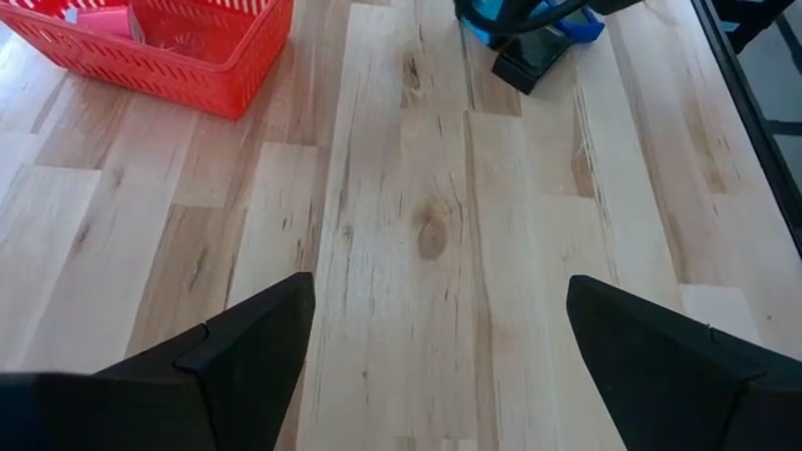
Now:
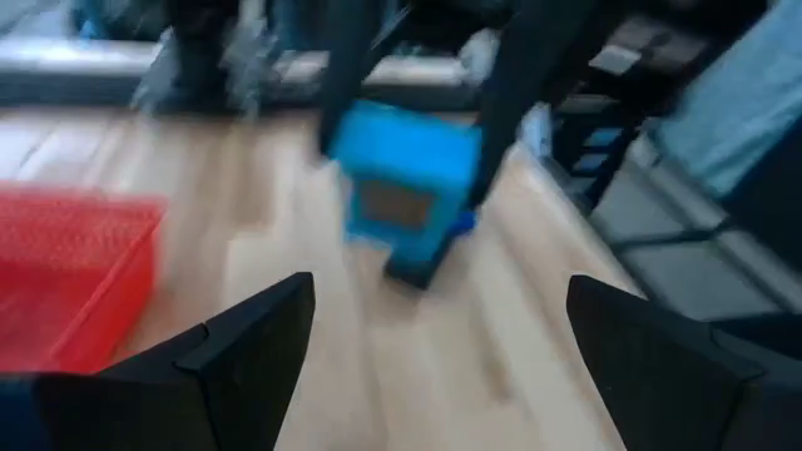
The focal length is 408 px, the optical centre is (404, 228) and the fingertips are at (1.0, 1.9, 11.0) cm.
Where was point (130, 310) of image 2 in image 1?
[272, 51]
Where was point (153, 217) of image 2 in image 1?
out of view
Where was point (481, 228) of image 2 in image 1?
[601, 42]
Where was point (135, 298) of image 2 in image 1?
[275, 44]
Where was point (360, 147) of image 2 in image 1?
out of view
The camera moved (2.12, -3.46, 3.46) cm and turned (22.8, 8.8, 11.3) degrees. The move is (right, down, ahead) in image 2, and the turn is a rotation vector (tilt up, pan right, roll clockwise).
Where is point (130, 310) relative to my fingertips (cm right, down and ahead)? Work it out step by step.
Match in image 1: (272, 51)
Lens distortion: small
Without the rotation = (272, 51) rotated by (-22.8, -8.8, -11.3) degrees = (195, 252)
Parallax in x = 195 - 130 = 65 px
Pixels from centre = 195 - 404 = -209 px
Depth = (focal length * move right - pixels from centre * move ahead) / parallax = (408 * 2.12 - (-209) * 3.46) / 65 = (864.96 - (-723.14)) / 65 = 1588.1 / 65 = 24.4 cm
Right of the camera ≈ -16.5 cm
Down from the camera ≈ 5.0 cm
Offset = (right, down, depth) - fingertips = (-16.5, 5.0, 24.4) - (1.0, 1.9, 11.0) = (-17.5, 3.1, 13.4) cm
Between the fingers? no
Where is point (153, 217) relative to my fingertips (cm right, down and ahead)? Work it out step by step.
Match in image 1: out of view, so can't triangulate
Depth ≈ 24.4 cm
Right of the camera ≈ -15.2 cm
Down from the camera ≈ -0.7 cm
Offset = (right, down, depth) - fingertips = (-15.2, -0.7, 24.4) - (1.0, 1.9, 11.0) = (-16.2, -2.6, 13.4) cm
Between the fingers? no
